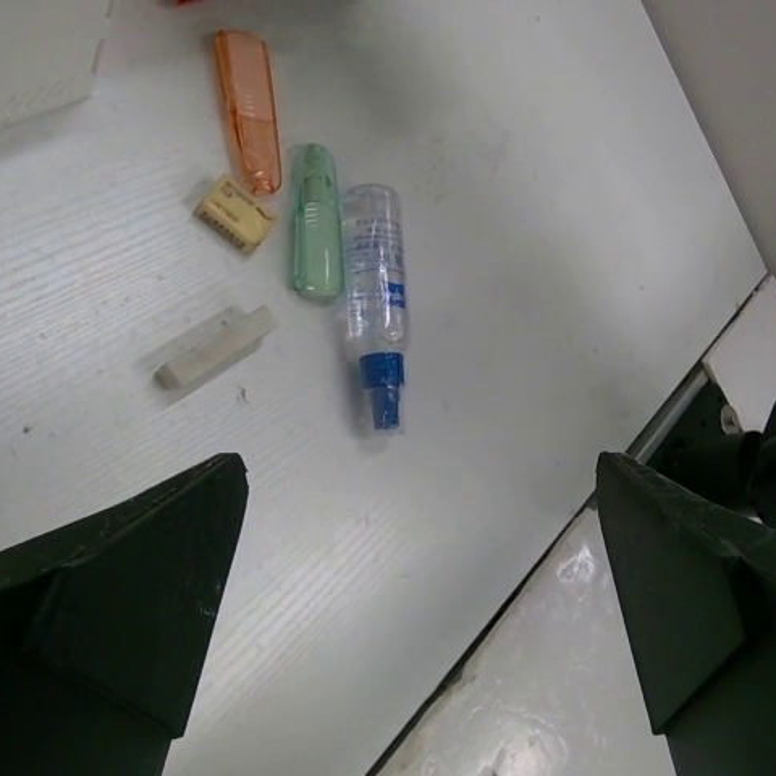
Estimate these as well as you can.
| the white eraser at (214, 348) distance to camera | 10.9 inches |
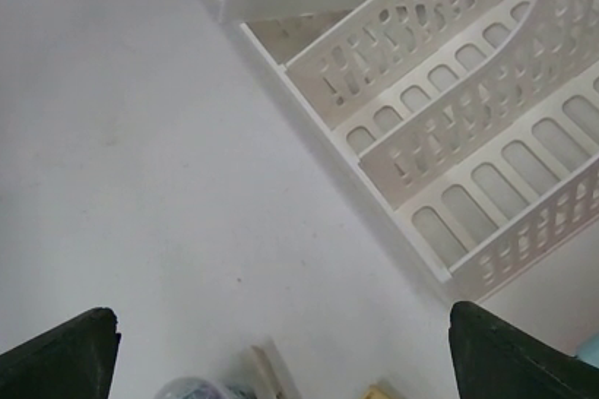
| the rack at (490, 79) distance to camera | 12.3 inches |
